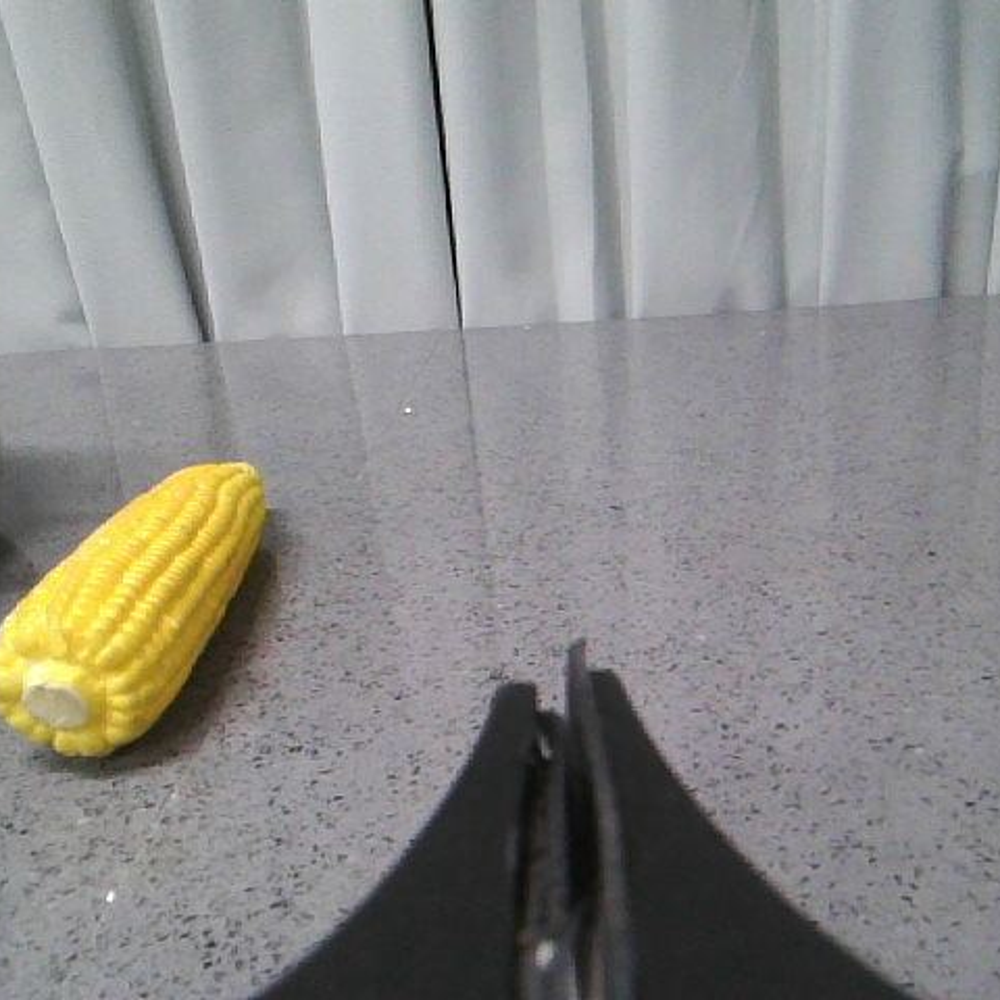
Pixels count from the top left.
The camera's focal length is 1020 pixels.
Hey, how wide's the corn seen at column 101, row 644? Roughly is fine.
5 centimetres.
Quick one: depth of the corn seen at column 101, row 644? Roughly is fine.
28 centimetres.
